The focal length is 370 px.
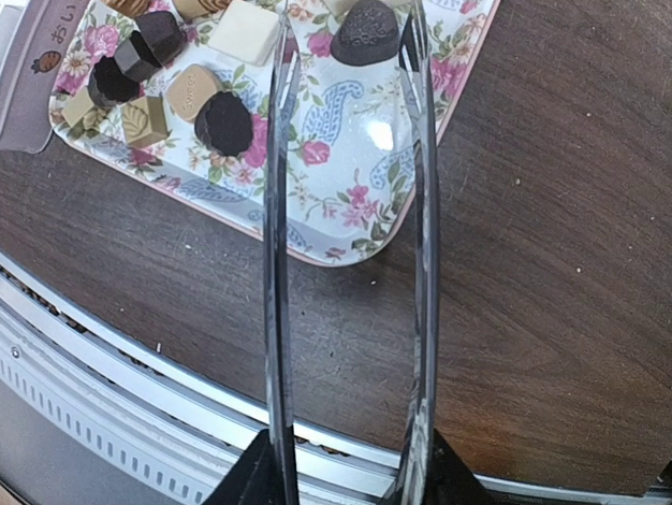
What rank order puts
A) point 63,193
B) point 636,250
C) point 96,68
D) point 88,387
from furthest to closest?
point 88,387 > point 63,193 > point 636,250 > point 96,68

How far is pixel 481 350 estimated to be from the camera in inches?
7.17

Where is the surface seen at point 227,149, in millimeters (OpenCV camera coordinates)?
(-49, -46, 153)

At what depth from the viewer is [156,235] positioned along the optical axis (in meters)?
0.187

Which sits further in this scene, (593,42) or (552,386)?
(552,386)

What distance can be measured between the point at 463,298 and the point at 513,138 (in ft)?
0.281

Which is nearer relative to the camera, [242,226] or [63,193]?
[242,226]

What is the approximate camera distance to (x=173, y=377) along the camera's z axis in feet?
0.664

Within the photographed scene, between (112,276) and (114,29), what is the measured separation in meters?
0.151

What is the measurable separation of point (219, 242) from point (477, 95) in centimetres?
15.1

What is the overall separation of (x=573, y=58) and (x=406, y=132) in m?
0.109

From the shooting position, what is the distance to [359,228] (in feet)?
0.558

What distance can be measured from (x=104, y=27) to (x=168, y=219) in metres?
0.130

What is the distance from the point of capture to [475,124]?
162 millimetres

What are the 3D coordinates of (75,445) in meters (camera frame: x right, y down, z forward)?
(-0.221, 0.163, 0.224)

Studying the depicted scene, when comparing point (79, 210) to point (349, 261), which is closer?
point (349, 261)

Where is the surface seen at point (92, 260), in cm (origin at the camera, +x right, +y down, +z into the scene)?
(-15.3, 0.5, 19.4)

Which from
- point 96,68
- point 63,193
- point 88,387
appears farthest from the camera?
point 88,387

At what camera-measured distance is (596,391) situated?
0.180m

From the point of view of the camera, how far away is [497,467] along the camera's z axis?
195 mm

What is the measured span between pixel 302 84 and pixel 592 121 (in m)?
0.155

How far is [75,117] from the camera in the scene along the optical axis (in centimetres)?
15.5

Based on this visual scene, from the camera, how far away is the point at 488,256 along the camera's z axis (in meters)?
0.173
